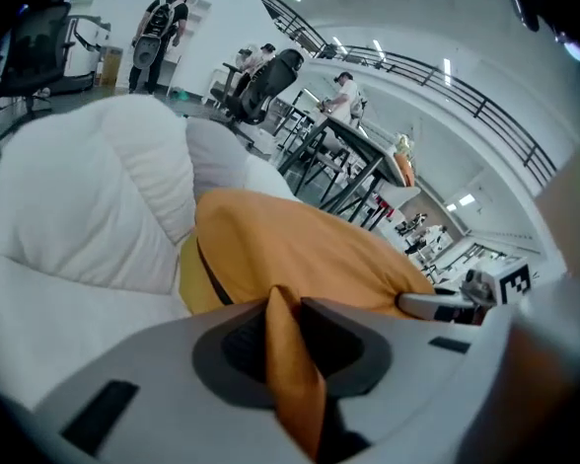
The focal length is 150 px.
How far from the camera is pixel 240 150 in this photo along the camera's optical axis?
46.8 cm

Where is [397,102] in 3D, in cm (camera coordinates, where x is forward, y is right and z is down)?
(243.3, 266.6, -318.8)

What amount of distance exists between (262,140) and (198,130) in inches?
63.50

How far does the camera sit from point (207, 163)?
37.2 cm

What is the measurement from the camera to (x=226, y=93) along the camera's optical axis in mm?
1002

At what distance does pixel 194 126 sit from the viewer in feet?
1.04

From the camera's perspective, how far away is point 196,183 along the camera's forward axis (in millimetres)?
377

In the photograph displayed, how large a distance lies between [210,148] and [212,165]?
1.99 inches

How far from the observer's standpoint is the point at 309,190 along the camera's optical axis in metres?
1.88

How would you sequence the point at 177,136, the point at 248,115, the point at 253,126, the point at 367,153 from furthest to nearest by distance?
the point at 253,126
the point at 248,115
the point at 367,153
the point at 177,136

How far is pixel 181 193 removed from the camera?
30.1cm

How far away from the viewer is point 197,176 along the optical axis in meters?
0.37

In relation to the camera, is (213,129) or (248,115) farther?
(248,115)

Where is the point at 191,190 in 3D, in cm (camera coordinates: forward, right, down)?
(34.2, -25.9, -10.9)

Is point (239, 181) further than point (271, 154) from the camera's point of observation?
No

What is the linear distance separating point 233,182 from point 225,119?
152.0 centimetres

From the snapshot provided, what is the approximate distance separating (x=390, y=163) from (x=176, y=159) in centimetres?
97.4
